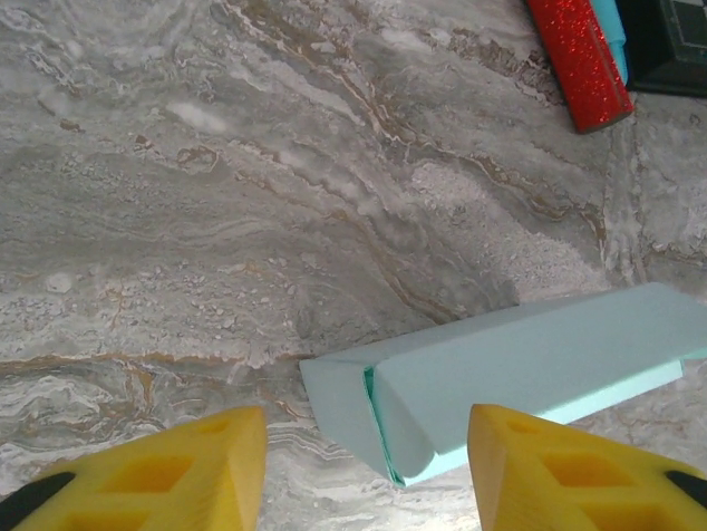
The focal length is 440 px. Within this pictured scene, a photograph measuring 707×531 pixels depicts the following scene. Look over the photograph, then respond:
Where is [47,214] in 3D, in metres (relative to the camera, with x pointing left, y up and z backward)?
(0.153, 0.025, -0.218)

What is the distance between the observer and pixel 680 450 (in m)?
0.32

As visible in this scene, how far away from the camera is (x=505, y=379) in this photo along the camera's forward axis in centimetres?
14.4

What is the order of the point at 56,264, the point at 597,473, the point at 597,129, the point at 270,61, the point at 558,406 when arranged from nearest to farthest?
the point at 597,473 → the point at 558,406 → the point at 56,264 → the point at 270,61 → the point at 597,129

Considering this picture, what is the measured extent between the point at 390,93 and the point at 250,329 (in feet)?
0.60

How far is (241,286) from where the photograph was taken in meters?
0.24

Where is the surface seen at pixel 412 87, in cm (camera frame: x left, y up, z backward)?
(-4.1, 12.4, -30.3)

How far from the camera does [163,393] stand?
0.720ft

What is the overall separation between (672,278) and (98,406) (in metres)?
0.41

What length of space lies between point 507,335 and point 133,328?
17.9 centimetres

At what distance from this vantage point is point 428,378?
0.14m

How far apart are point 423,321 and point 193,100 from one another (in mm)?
189

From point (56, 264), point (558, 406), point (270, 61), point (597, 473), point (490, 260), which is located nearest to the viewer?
point (597, 473)

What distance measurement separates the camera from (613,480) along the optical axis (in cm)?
6.4

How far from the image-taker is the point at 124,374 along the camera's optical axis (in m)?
0.22

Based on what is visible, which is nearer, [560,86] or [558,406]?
[558,406]

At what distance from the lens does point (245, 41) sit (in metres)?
0.27

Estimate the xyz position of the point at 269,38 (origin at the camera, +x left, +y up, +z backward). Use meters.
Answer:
(0.053, 0.143, -0.276)

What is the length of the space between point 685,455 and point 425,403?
30.6 centimetres

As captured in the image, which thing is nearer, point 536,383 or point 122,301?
point 536,383

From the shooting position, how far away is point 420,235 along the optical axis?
0.28 meters

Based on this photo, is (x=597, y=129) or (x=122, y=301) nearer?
(x=122, y=301)

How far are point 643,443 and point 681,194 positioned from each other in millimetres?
215
